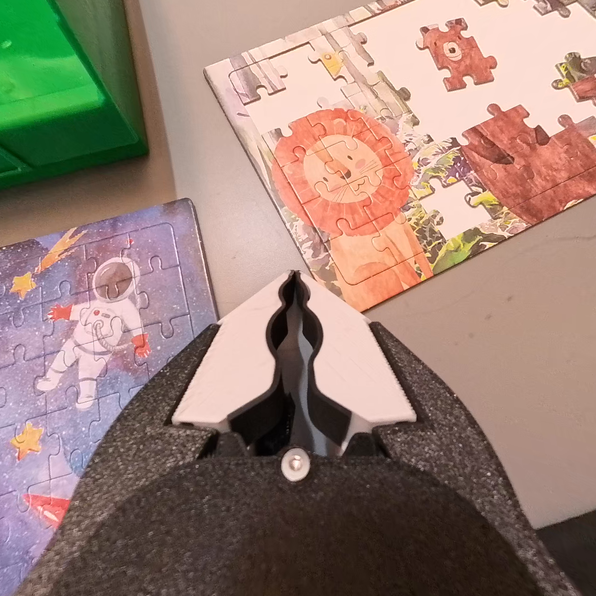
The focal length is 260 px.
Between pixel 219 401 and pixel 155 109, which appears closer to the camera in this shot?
pixel 219 401

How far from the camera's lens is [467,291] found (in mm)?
149

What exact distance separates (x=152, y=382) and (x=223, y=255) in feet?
0.332

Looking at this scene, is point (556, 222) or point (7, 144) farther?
point (556, 222)

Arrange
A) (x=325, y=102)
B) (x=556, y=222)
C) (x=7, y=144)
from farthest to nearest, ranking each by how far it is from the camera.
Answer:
(x=325, y=102) → (x=556, y=222) → (x=7, y=144)

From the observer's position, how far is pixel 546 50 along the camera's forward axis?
0.189 m

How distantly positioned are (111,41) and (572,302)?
1.028 feet

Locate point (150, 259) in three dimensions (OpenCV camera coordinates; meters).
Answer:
(-0.090, -0.023, 0.157)

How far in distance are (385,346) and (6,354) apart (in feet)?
0.662

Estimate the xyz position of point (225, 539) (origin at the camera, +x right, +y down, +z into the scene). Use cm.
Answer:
(-1.2, 4.0, 4.2)

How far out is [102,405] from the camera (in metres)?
0.136

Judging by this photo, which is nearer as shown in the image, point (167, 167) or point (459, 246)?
point (459, 246)

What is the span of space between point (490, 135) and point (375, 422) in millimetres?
212

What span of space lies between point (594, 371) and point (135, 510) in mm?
209

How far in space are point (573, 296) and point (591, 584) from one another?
5.17 inches

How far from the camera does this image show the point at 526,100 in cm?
18.0

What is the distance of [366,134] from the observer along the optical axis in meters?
0.178

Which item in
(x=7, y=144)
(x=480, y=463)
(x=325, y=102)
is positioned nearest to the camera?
(x=480, y=463)

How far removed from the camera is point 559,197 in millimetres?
161

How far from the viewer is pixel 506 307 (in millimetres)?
146

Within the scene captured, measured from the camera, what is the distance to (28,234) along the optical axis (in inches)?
6.57

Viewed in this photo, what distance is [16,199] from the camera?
173mm

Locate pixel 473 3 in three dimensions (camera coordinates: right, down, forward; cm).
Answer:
(13.9, -23.3, 20.3)
